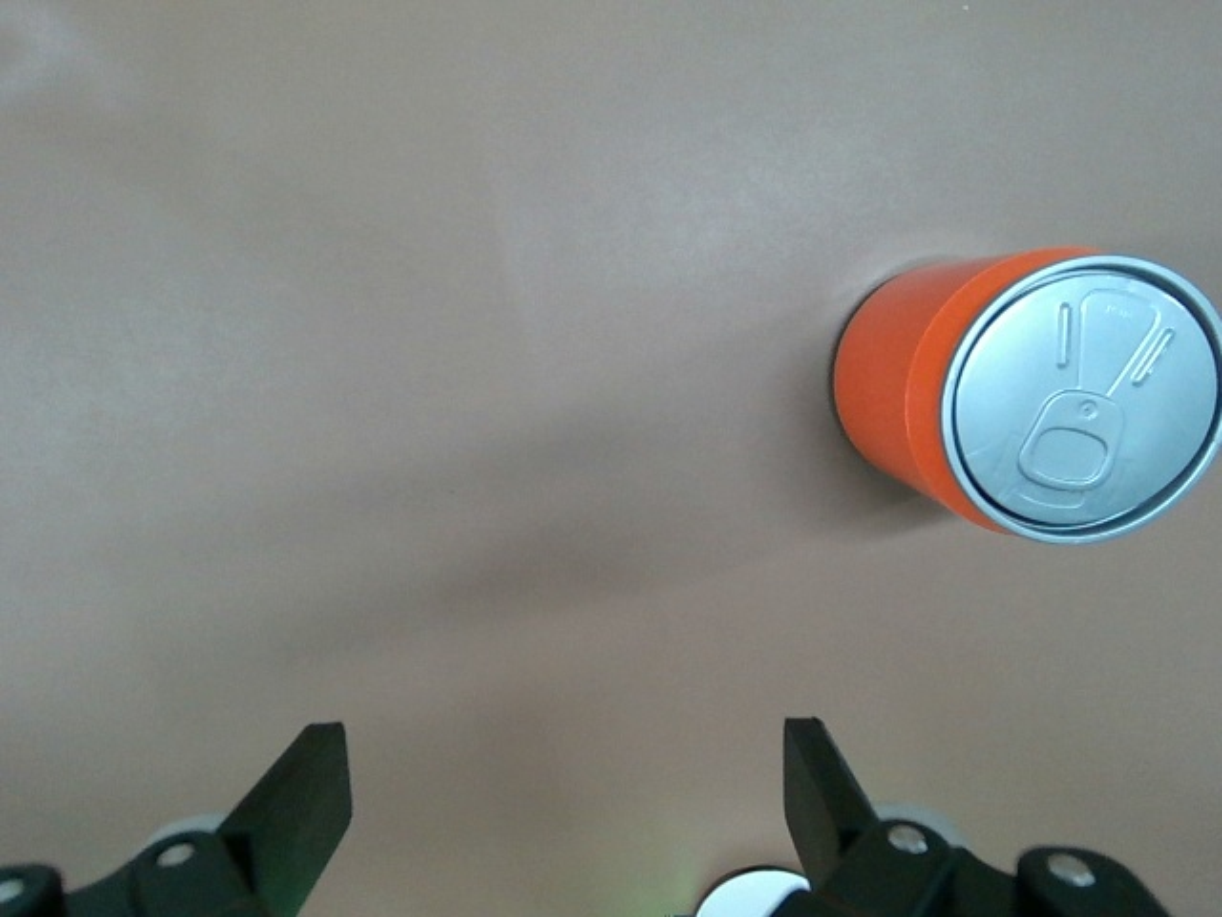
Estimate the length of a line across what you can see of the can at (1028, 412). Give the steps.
Real span ≈ 16.4 cm
Endpoints: (1028, 253), (1028, 535)
Apparent span = 535 − 253 = 282 px
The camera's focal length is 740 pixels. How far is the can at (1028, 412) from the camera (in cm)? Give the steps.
Distance from the camera = focal length × real span ÷ apparent span = 740 × 16.4 ÷ 282 = 43.0 cm
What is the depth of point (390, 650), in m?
0.680
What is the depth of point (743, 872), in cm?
72.3
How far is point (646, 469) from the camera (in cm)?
63.8
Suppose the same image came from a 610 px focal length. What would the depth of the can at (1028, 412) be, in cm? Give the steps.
Distance from the camera = focal length × real span ÷ apparent span = 610 × 16.4 ÷ 282 = 35.5 cm
